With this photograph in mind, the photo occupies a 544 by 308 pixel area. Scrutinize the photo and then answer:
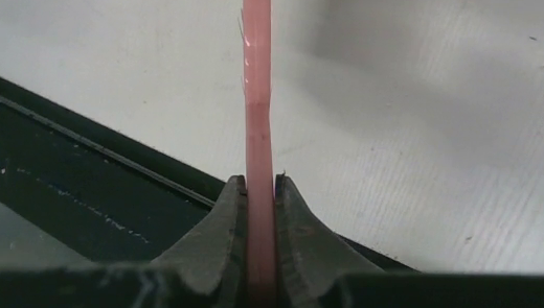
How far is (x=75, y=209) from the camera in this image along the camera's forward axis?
506 mm

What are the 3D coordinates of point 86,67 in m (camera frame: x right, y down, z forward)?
(-0.190, -0.089, 0.450)

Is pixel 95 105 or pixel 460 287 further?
pixel 95 105

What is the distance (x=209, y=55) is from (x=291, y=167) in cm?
11.8

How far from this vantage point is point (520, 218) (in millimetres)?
305

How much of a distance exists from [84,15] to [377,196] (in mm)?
328

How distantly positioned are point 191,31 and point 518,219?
290 millimetres

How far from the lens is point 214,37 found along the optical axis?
0.377 metres

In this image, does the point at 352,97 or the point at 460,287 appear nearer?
the point at 460,287

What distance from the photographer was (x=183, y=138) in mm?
415

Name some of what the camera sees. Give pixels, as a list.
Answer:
- pink brush (256, 55)

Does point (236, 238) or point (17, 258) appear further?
point (17, 258)

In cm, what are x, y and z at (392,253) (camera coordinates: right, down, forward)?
(9.2, 7.5, 35.2)

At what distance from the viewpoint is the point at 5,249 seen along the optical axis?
0.592m

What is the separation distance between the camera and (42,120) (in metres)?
0.509

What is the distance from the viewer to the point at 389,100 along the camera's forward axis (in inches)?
12.79

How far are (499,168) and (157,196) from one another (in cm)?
30.7

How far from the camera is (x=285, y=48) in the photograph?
0.351 metres
